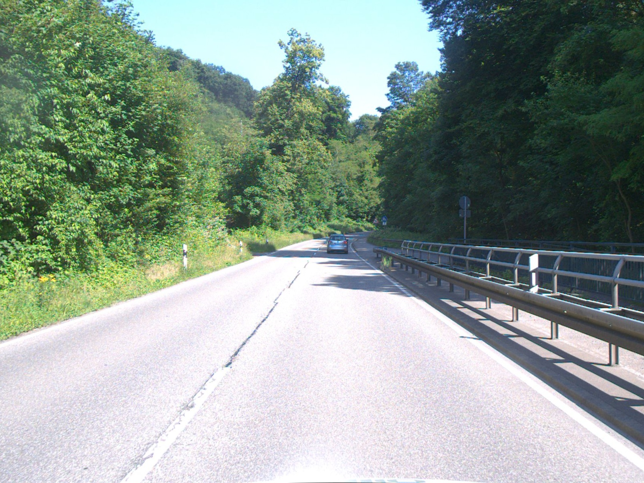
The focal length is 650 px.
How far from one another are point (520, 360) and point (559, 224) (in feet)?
83.1

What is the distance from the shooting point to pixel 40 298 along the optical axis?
11.9 m

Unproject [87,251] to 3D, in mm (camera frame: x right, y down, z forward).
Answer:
(-6497, 259, 18207)

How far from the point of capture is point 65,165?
1463cm

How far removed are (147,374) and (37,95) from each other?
362 inches

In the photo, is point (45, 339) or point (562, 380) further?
point (45, 339)

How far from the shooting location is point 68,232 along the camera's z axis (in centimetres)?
1561

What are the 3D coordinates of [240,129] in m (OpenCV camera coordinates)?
(-8.82, -11.58, 70.62)

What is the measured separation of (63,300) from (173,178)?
13.8 m

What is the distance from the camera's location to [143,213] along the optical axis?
22.6m

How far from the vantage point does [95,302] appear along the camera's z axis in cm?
1458

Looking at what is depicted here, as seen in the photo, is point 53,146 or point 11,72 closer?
point 11,72

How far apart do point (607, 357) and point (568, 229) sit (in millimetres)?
25319

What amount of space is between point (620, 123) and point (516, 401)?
1730 cm

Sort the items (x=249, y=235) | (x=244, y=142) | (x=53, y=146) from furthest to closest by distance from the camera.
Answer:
(x=244, y=142) → (x=249, y=235) → (x=53, y=146)

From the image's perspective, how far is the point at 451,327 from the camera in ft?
37.0

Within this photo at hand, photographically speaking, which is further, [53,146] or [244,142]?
[244,142]

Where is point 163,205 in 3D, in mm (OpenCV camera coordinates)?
(-6236, -1361, 25813)

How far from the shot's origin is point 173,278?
70.6 ft

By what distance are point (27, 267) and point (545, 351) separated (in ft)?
36.4

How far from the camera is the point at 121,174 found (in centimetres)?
2088

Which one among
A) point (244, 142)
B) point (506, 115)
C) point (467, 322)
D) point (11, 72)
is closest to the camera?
point (467, 322)

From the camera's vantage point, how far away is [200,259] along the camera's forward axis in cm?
2899
